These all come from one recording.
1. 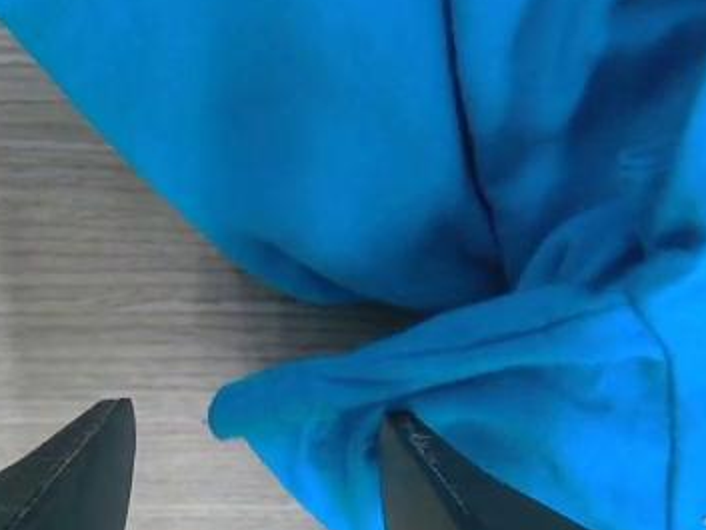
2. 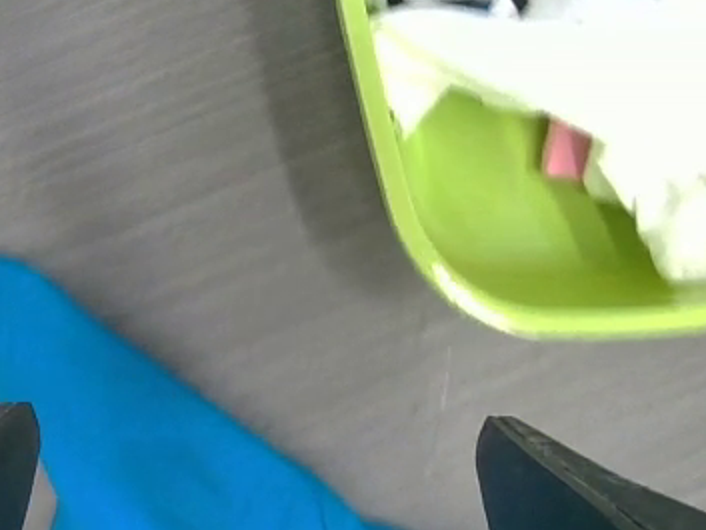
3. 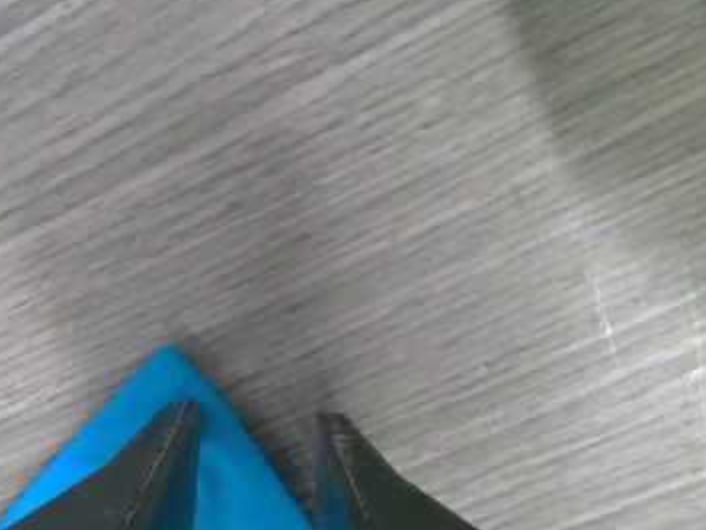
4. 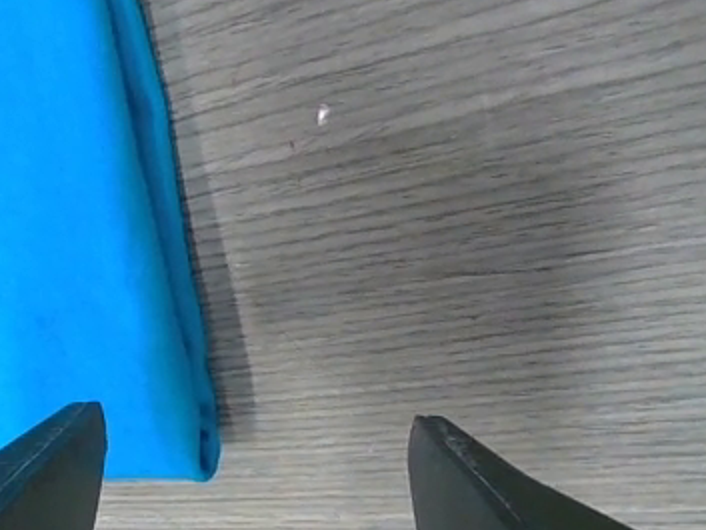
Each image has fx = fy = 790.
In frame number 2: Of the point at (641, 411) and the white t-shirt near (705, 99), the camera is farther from the point at (641, 411).
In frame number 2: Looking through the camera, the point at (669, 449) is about 379 millimeters away.
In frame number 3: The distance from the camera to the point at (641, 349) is 145 millimeters.
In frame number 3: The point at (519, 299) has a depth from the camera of 144 millimeters.
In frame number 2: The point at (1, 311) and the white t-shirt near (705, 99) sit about 281 millimeters from each other.
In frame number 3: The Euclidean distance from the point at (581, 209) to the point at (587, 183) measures 4 millimeters.
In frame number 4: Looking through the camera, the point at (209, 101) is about 167 millimeters away.
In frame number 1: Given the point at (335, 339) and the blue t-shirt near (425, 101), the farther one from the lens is the point at (335, 339).
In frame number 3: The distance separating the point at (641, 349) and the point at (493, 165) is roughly 42 millimeters.
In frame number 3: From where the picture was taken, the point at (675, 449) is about 147 millimeters away.
